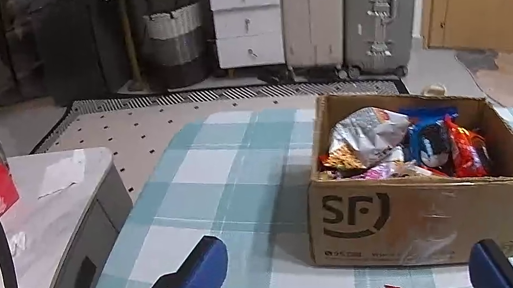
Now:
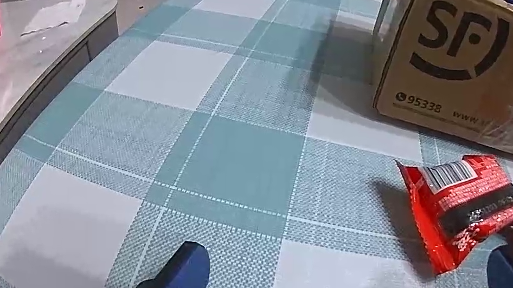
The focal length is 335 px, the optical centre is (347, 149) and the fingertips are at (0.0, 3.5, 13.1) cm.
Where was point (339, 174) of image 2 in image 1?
out of view
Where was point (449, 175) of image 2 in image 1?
out of view
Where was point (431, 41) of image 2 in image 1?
[333, 220]
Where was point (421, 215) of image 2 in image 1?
out of view
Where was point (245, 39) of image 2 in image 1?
[217, 210]
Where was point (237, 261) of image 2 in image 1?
out of view
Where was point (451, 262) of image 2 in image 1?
out of view
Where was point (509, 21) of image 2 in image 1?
[386, 192]
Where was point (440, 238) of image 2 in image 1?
out of view
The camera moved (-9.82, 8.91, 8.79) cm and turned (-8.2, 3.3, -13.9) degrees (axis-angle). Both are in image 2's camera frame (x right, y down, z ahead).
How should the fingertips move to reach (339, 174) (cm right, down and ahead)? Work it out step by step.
Same point in image 1: out of view, so can't triangulate
Depth ≈ 22.3 cm
Right of the camera = (x - centre x) * depth / focal length = (339 - 347) * 22.3 / 335 = -0.5 cm
Down from the camera = (y - centre y) * depth / focal length = (174 - 149) * 22.3 / 335 = 1.7 cm
Offset = (right, down, depth) - fingertips = (-0.5, 1.7, 22.3) - (0.0, 3.5, 13.1) = (-0.5, -1.8, 9.2) cm
Would closing now pinch that exact spot? no
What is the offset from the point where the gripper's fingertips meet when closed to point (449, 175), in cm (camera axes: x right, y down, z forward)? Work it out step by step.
Same point in image 1: out of view, so can't triangulate
Depth ≈ 20.0 cm
Right of the camera ≈ 6.3 cm
Down from the camera ≈ 1.6 cm
Offset = (right, down, depth) - fingertips = (6.3, 1.6, 20.0) - (0.0, 3.5, 13.1) = (6.3, -1.9, 6.9) cm
Would closing now pinch that exact spot? no
